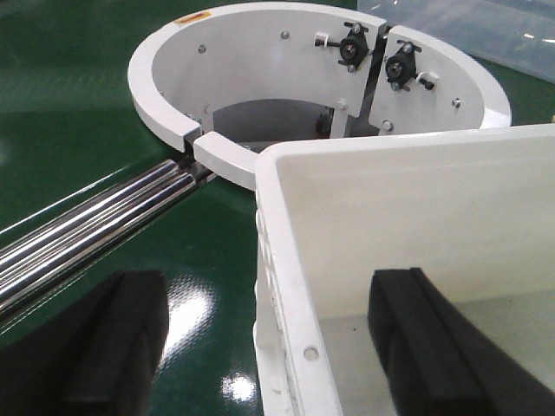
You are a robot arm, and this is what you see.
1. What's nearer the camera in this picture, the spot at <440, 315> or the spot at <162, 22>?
The spot at <440, 315>.
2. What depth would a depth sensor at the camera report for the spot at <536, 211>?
About 36.4cm.
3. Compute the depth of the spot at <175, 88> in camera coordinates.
About 86.0cm.
